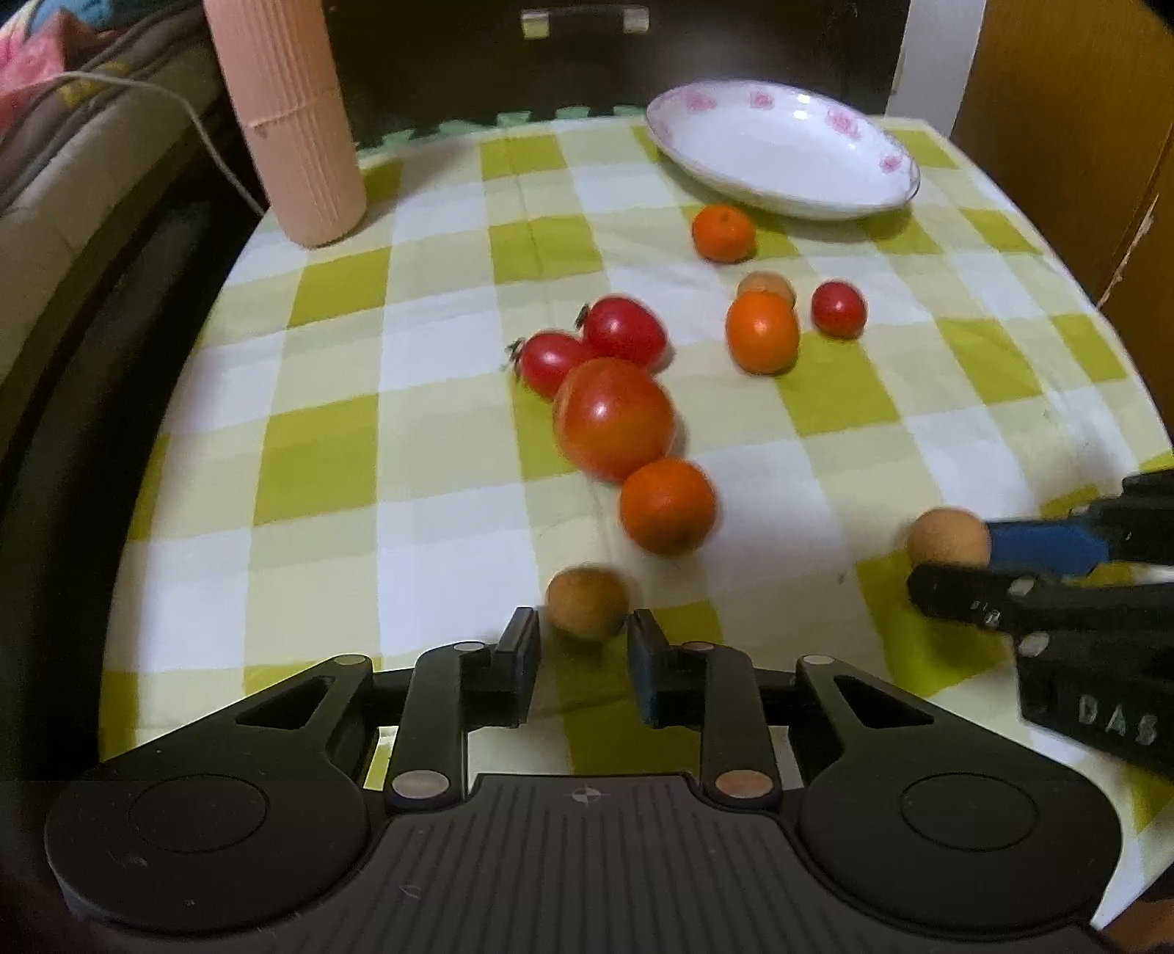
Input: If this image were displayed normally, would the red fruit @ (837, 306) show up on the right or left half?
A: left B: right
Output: B
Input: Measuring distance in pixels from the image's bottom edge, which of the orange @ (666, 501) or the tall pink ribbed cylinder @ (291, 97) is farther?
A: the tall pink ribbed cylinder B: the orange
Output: A
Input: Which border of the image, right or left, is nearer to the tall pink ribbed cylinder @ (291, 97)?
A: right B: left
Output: B
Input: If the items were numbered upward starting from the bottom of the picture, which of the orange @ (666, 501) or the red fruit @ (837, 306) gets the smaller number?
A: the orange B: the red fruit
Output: A
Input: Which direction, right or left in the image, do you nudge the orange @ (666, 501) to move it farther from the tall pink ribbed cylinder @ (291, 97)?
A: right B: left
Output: A
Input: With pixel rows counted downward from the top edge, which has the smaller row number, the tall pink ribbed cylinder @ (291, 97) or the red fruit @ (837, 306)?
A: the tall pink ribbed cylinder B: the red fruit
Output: A
